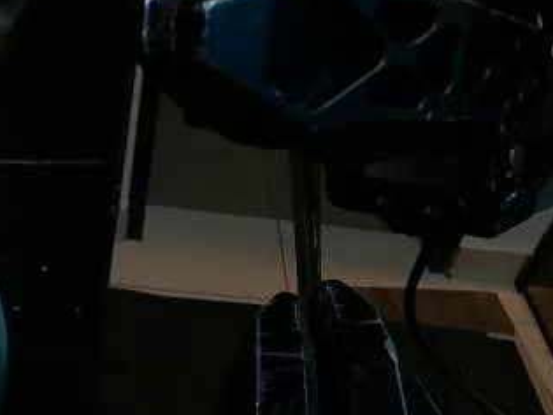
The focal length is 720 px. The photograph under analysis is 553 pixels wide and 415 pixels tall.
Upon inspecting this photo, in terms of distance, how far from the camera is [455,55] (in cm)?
10.8

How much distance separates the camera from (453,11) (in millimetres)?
103

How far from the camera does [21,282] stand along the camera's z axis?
272mm

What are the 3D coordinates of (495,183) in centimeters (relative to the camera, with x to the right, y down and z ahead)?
(4.0, -0.4, 13.1)

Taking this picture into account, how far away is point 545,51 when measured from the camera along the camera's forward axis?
11.9cm

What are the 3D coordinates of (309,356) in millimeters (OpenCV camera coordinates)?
(4, 18, 86)

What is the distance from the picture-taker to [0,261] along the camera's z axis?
0.278 meters

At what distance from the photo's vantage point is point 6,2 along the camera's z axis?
0.692 m

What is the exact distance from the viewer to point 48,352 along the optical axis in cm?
25.6

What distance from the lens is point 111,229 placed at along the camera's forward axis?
1.020 feet

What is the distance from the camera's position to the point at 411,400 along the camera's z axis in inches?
3.13

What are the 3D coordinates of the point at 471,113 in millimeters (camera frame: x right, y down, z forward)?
(31, -15, 116)
